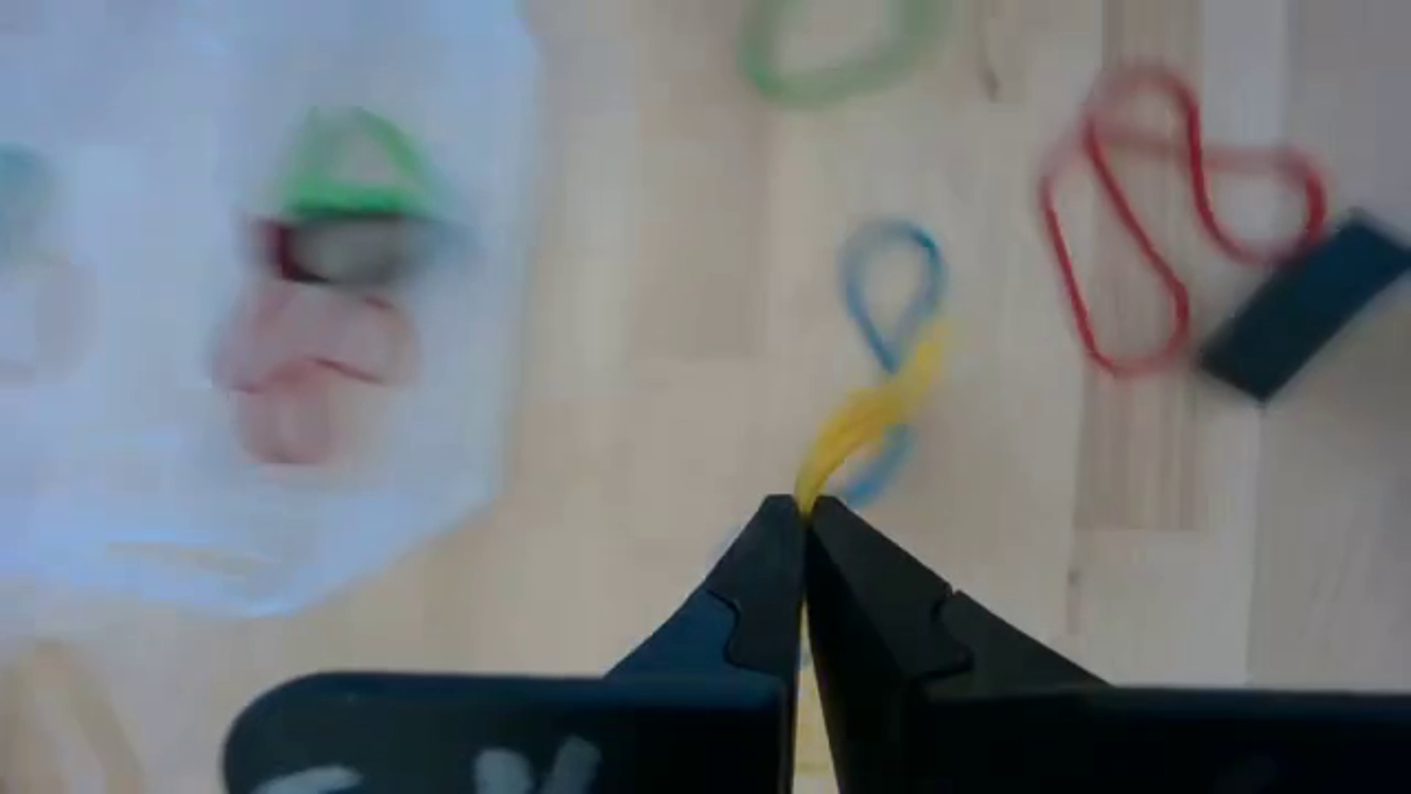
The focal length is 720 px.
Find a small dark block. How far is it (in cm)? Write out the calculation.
Position in the image: (1310, 298)
Opposite edges: (1274, 274), (1331, 336)
Apparent size = sqrt((1331 - 1274)^2 + (336 - 274)^2) = 84 px
True size ≈ 2.1 cm
Depth = focal length * true size / apparent size = 720 * 2.1 / 84 = 18.0 cm
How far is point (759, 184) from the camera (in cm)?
22.5
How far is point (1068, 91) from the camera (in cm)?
20.7
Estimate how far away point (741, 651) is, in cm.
6.1
